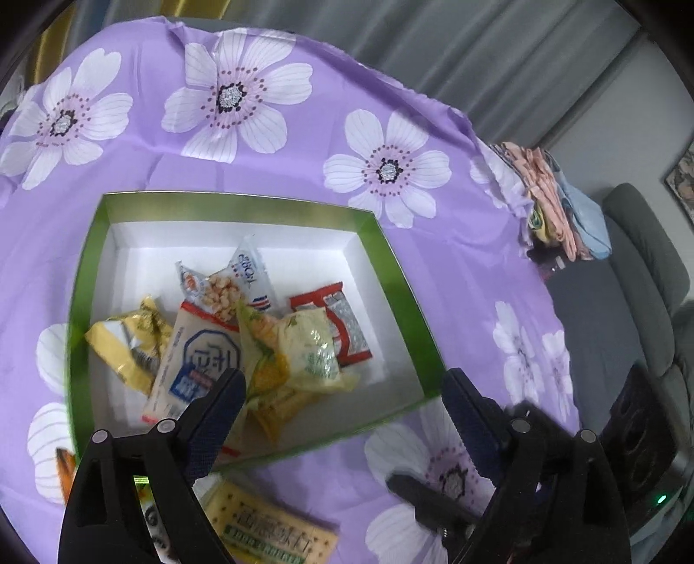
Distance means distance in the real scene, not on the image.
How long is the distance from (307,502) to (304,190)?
0.390 meters

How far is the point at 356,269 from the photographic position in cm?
30.9

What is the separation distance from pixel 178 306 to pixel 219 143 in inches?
10.87

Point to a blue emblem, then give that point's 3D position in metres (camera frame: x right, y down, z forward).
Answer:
(195,360), at (-0.101, 0.043, 0.156)

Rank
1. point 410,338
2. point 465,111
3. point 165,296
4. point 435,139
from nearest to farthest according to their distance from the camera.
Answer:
1. point 165,296
2. point 410,338
3. point 435,139
4. point 465,111

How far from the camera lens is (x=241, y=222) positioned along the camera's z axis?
0.230m

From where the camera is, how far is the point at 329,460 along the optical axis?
19.4 cm

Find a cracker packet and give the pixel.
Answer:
[269,524]

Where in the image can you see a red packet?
(342, 321)

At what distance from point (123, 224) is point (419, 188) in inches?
18.61

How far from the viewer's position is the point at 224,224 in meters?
0.224

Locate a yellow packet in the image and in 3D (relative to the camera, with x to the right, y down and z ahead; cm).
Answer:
(126,342), at (-13.6, 2.9, 12.4)

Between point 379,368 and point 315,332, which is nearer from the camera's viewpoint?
point 315,332

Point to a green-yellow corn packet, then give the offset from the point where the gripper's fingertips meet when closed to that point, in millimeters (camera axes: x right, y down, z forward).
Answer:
(308, 347), offset (-23, -2, 37)

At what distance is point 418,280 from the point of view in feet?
1.214

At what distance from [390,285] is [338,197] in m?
0.208

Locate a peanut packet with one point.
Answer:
(226, 290)

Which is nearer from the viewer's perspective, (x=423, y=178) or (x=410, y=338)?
(x=410, y=338)

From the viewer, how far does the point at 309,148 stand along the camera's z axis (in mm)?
378

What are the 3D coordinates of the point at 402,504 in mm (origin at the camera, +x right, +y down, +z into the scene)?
(54, 196, 192)

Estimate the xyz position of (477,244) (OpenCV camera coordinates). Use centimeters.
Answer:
(28.3, -11.1, 51.4)

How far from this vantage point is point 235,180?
314 millimetres

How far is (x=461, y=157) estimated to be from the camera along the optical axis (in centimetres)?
45.3
